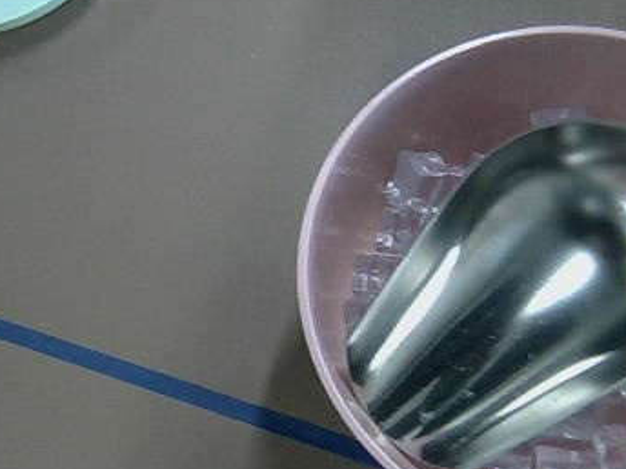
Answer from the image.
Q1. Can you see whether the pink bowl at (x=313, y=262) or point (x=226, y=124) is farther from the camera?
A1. point (x=226, y=124)

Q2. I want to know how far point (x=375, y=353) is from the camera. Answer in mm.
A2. 339mm

